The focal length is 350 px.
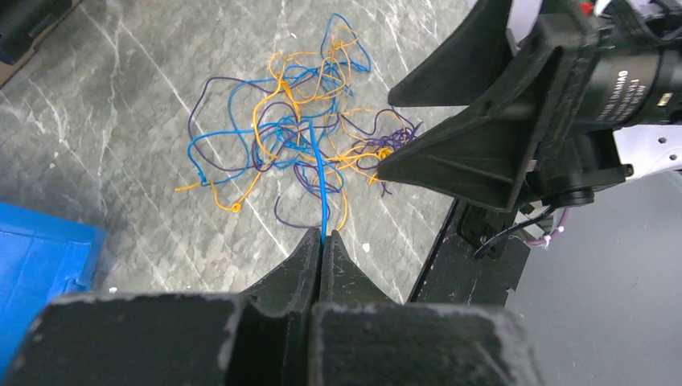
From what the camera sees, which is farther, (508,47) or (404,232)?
(404,232)

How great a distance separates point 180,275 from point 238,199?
0.09 m

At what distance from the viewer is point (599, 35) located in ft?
0.44

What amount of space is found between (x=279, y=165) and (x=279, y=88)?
0.299 feet

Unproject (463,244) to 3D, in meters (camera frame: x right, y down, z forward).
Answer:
(0.155, 0.061, 0.435)

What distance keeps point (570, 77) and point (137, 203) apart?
33.6 centimetres

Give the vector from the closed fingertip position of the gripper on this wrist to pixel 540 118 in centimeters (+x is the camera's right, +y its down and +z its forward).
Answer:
(9.4, -5.1, 0.3)

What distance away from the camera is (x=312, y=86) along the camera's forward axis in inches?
16.09

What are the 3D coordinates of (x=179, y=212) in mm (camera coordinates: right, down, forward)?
(-152, 17, 328)

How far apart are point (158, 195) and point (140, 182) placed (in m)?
0.02

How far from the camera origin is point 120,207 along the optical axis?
31.2 centimetres

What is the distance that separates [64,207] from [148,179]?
69mm

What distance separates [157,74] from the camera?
348 millimetres

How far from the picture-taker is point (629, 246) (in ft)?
1.80

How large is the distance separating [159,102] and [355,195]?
22.5cm

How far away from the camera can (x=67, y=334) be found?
3.2 cm

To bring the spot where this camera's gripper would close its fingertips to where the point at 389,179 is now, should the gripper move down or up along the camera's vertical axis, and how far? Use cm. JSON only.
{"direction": "up", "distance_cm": 2.7}

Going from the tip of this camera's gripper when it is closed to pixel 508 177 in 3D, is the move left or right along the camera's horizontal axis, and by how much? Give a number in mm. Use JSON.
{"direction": "right", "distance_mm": 96}

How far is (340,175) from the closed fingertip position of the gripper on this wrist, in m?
0.25

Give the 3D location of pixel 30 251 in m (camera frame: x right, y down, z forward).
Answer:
(-0.252, 0.046, 0.280)

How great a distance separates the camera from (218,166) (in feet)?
1.15

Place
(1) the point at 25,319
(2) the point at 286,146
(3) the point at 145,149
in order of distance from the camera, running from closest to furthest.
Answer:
(1) the point at 25,319, (3) the point at 145,149, (2) the point at 286,146

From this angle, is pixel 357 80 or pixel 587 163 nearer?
pixel 587 163

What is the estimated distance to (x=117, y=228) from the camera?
308 mm

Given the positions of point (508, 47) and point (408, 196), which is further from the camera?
point (408, 196)

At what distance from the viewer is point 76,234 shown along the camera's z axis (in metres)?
0.24

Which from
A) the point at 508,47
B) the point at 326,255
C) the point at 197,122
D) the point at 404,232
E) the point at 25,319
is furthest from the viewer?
the point at 404,232
